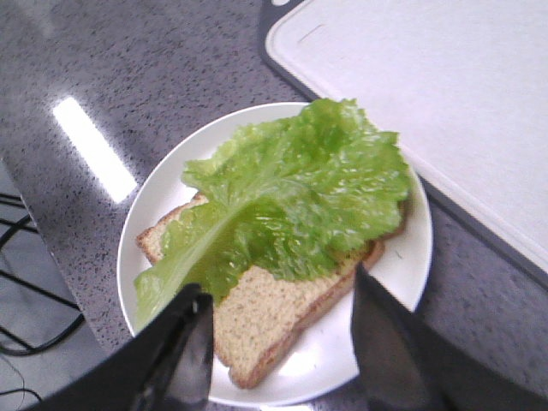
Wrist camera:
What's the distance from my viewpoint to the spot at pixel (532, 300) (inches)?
around 8.3 inches
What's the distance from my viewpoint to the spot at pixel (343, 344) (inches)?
around 8.4 inches
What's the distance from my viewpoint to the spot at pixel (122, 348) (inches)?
around 3.2 inches
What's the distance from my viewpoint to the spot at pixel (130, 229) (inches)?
around 10.7 inches
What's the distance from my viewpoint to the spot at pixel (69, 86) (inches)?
around 14.8 inches
